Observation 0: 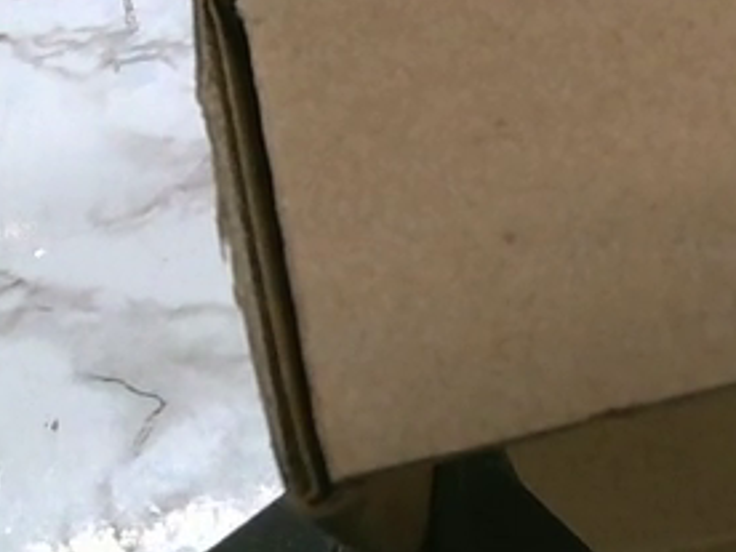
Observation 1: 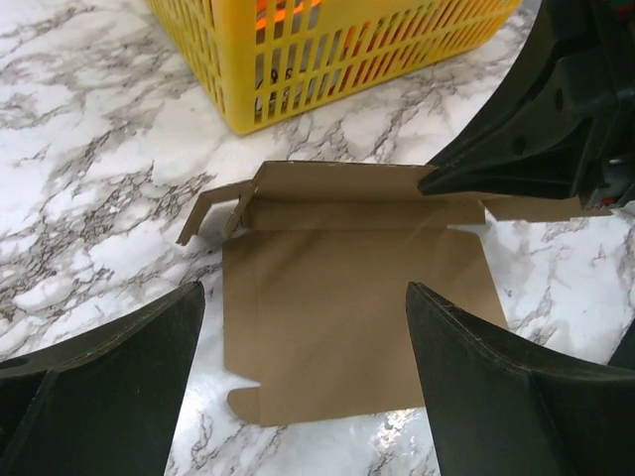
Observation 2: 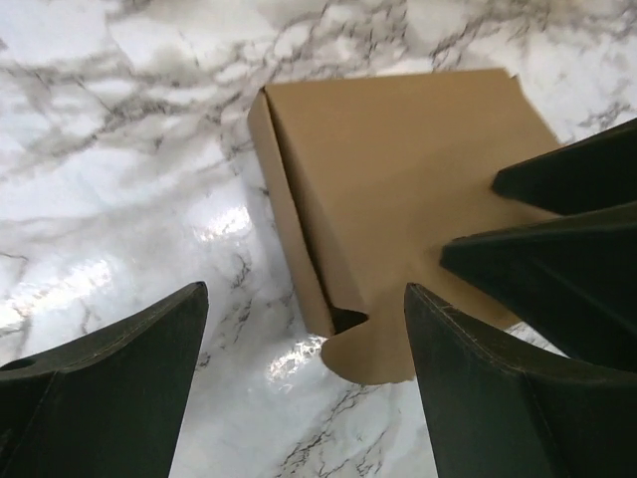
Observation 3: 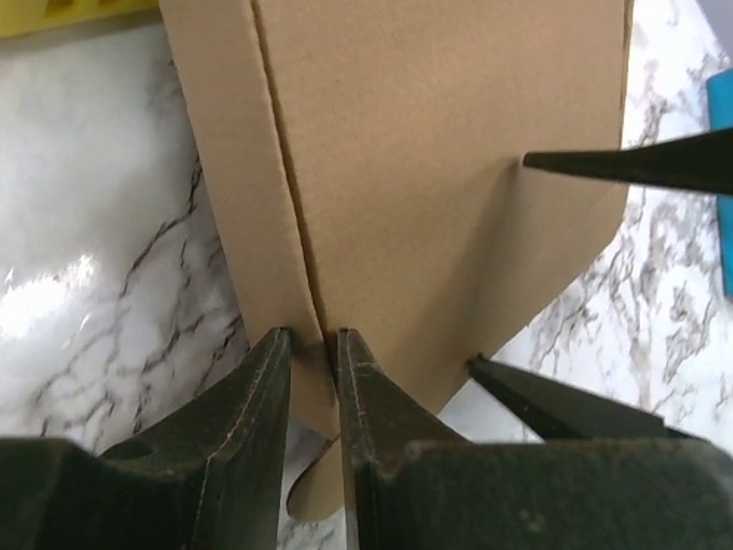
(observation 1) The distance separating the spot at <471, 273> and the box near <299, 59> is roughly 247 millimetres.
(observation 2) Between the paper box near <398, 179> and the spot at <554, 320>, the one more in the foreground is the spot at <554, 320>.
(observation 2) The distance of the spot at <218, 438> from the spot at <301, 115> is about 171 millimetres.
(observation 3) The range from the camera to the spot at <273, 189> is 132 millimetres.
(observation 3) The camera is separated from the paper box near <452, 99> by 168 millimetres.
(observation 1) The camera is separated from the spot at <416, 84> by 466 millimetres.
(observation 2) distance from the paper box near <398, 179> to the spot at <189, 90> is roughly 127 millimetres
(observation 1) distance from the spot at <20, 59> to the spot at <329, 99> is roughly 306 millimetres
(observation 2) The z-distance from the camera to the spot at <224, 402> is 203 millimetres.
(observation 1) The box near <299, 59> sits 318 millimetres from the camera.
